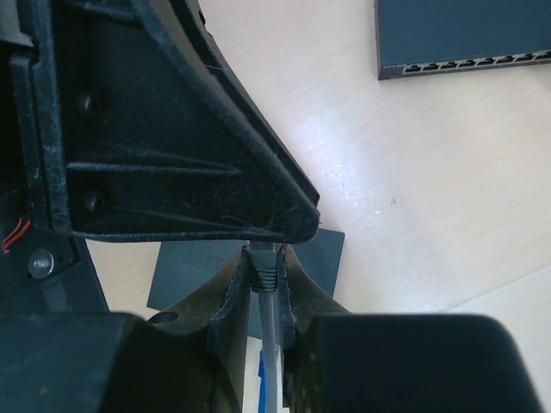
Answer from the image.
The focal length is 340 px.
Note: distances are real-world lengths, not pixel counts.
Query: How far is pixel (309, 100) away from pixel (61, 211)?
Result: That's roughly 26.3 cm.
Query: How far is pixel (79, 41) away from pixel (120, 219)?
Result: That's roughly 4.9 cm.
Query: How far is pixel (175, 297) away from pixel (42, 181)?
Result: That's roughly 22.6 cm.
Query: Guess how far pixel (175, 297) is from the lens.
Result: 29.9 cm or so.
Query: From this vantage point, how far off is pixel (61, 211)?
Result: Pixel (61, 211) sits about 9.5 cm away.
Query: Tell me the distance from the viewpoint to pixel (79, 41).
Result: I'd estimate 8.2 cm.
